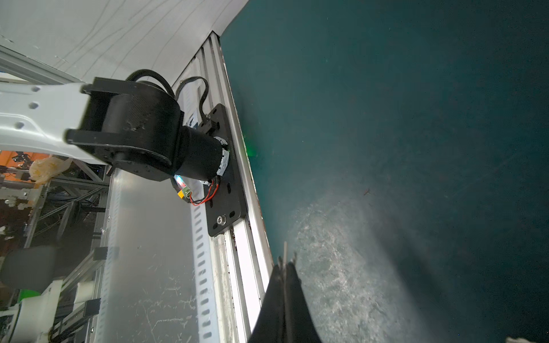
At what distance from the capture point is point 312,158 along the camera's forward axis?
0.209 meters

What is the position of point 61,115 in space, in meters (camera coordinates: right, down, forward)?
(-0.194, -0.040, 0.168)

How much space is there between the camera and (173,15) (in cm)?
40.6

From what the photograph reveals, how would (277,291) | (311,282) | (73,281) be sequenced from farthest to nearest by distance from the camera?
(73,281) > (311,282) > (277,291)

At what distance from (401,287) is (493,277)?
0.051m

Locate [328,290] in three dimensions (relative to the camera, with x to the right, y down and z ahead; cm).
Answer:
(3.8, 10.1, 16.7)

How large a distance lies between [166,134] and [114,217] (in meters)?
0.504

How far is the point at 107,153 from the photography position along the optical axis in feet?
0.586

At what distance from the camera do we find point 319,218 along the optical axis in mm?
187

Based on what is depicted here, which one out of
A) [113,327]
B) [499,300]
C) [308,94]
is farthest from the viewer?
[113,327]

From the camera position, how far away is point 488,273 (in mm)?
116

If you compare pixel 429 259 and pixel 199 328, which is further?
pixel 199 328

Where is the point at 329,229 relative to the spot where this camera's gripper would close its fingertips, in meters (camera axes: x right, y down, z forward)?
(0.042, 0.005, 0.085)

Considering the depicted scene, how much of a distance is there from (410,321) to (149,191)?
496 millimetres

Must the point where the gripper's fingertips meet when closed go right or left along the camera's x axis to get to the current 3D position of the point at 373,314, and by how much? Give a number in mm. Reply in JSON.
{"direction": "right", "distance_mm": 67}

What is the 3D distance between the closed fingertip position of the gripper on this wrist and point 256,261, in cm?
13.9

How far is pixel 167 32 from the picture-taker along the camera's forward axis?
426mm

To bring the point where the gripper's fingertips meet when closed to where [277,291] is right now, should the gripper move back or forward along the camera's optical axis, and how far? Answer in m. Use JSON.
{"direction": "back", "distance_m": 0.018}

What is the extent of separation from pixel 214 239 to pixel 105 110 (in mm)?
181

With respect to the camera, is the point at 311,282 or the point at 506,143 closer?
the point at 506,143

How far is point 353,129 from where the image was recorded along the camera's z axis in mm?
189

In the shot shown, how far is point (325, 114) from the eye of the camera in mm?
212

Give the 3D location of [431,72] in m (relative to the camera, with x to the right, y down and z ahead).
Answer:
(0.122, -0.073, 0.161)

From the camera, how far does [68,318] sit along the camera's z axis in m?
0.483

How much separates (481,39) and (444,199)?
11.8 centimetres

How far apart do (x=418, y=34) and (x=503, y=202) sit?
5.70 inches

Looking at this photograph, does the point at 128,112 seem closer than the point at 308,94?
Yes
